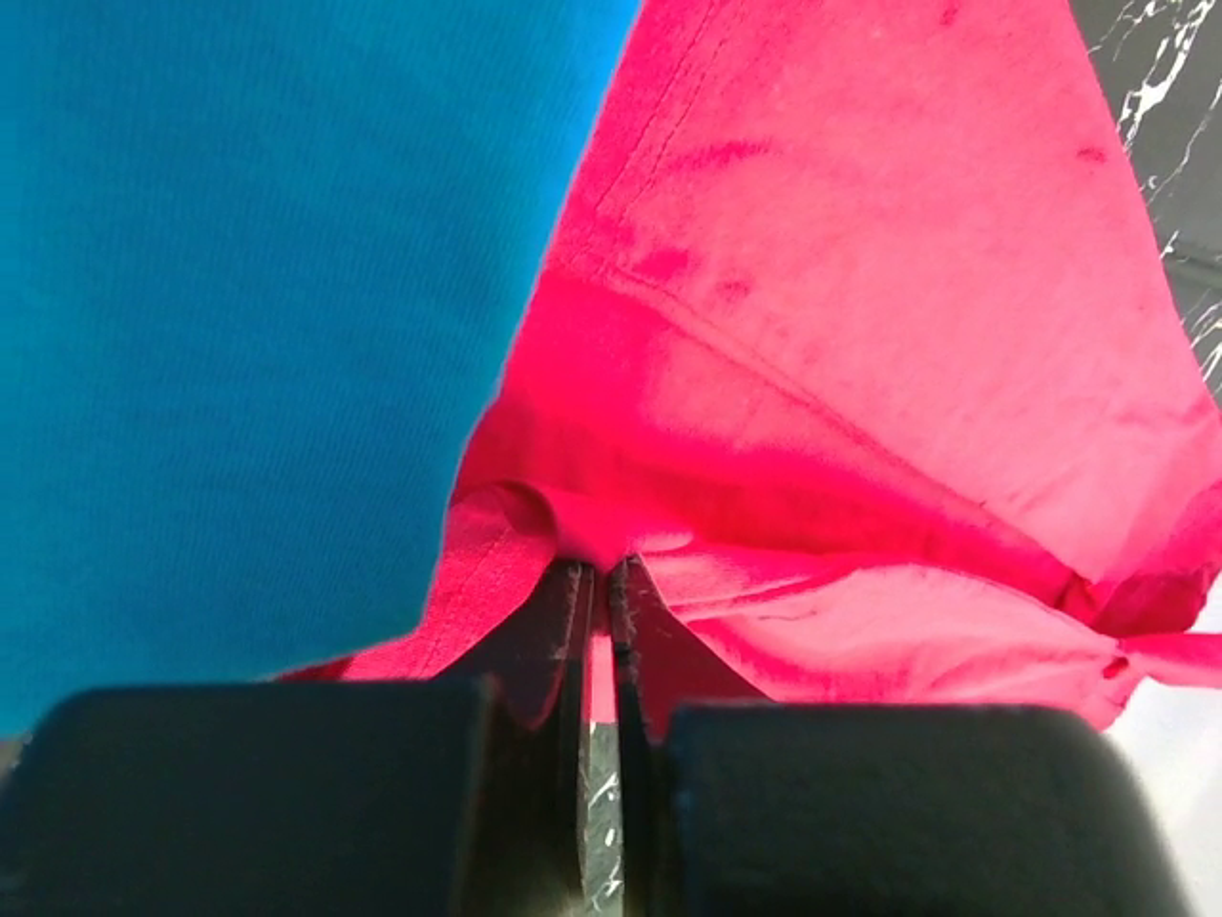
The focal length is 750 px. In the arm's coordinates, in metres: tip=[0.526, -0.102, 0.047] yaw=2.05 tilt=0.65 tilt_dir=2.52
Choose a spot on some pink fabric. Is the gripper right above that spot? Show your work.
Pink fabric: pixel (850, 363)
Going straight down, the gripper lands at: (541, 497)
Gap right in the picture ≈ 0.094 m
Gap up in the picture ≈ 0.011 m
Picture right, in the arm's axes = (cos(yaw), sin(yaw)) = (cos(2.05), sin(2.05)) = (-0.461, 0.887)
Picture up, in the arm's axes = (-sin(yaw), cos(yaw)) = (-0.887, -0.461)
Move = gap right × picture right + gap up × picture up = 0.094 × (-0.461, 0.887) + 0.011 × (-0.887, -0.461) = (-0.053, 0.078) m
Goal = tip + move = (0.526, -0.102) + (-0.053, 0.078) = (0.473, -0.024) m
Distance to move = √((-0.053)² + 0.078²) = 0.094 m
Lined up (within 0.02 m)? 0.094 ≥ 0.02, so no
